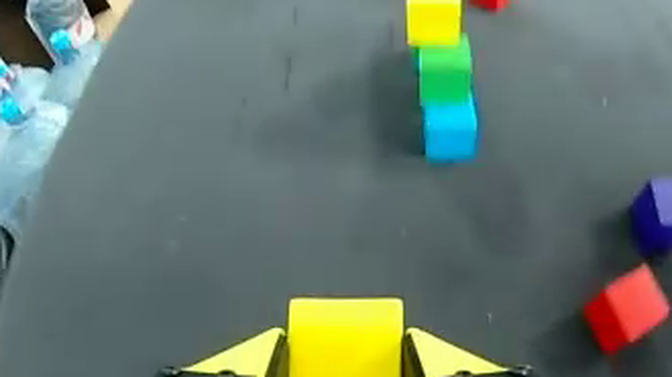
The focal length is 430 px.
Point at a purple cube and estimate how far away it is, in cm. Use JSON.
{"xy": [664, 214], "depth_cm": 19.1}
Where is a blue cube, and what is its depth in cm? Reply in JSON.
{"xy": [453, 121], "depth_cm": 24.6}
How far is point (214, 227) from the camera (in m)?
0.261
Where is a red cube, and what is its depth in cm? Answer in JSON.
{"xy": [630, 306], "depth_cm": 16.9}
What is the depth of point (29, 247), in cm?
26.8
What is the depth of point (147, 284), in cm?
24.3
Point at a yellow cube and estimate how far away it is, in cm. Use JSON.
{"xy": [345, 341], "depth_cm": 11.2}
